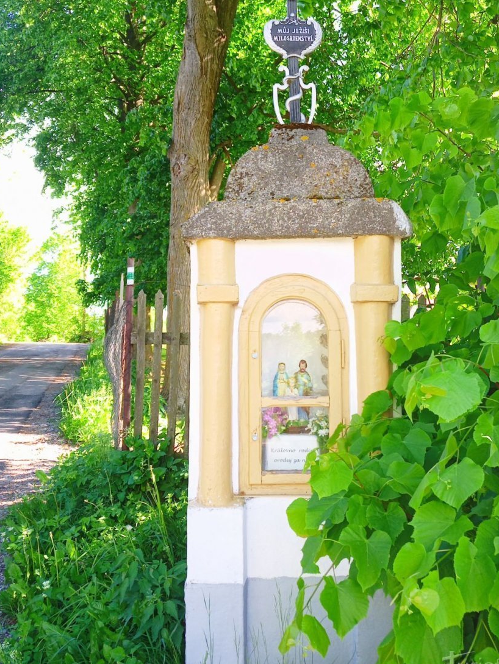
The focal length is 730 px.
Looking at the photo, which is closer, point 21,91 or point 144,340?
point 144,340

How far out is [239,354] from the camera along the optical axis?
367 cm

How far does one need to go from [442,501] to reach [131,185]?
1212cm

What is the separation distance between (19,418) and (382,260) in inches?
395

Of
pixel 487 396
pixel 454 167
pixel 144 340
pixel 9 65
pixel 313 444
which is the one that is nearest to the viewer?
pixel 487 396

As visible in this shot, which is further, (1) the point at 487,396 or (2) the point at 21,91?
(2) the point at 21,91

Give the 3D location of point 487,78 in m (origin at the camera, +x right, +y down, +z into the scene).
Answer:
(1.93, -2.05, 5.79)

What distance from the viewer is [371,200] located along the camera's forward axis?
353 cm

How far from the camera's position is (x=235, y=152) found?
12499 mm

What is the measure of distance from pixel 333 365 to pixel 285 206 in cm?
82

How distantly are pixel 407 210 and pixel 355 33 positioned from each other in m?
7.02

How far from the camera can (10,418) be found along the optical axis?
12.4 m

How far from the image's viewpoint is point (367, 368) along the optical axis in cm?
355

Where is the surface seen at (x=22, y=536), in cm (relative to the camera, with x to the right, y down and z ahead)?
(-164, 148, 541)

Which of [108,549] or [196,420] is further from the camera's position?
[108,549]

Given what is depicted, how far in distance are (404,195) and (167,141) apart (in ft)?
33.5

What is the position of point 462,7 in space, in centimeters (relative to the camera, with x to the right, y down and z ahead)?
(176, -268, 587)

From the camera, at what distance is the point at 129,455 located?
6.57m

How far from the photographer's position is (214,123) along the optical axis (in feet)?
40.5

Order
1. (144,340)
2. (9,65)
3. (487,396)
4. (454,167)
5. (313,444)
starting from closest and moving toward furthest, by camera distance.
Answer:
(487,396), (454,167), (313,444), (144,340), (9,65)

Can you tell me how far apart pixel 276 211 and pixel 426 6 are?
4.55m

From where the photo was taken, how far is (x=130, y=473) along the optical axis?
21.0ft

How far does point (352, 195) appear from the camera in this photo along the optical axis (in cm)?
362
